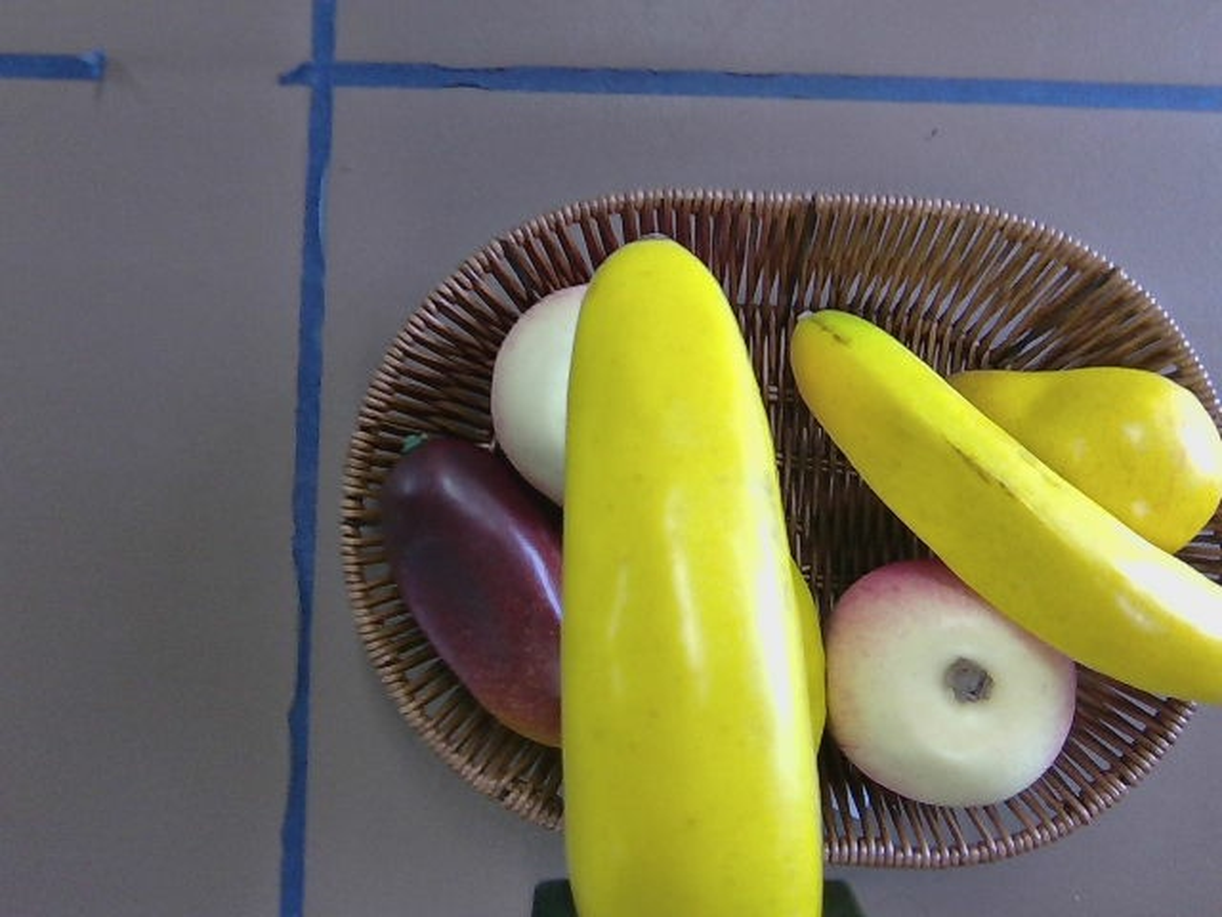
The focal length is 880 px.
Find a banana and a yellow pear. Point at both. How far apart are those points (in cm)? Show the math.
Banana: pixel (1045, 554), depth ≈ 25.3 cm
Yellow pear: pixel (1127, 434), depth ≈ 27.1 cm
Difference across the image ≈ 4.9 cm
Depth difference = 27.1 - 25.3 = 1.8 cm
Distance = sqrt(difference across the image^2 + depth difference^2) = sqrt(4.9^2 + 1.8^2) = 5.2 cm
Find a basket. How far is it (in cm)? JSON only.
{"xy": [974, 285], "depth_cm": 32.5}
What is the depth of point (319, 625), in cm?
35.7
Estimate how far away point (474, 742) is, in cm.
31.6
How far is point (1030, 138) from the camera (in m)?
0.35
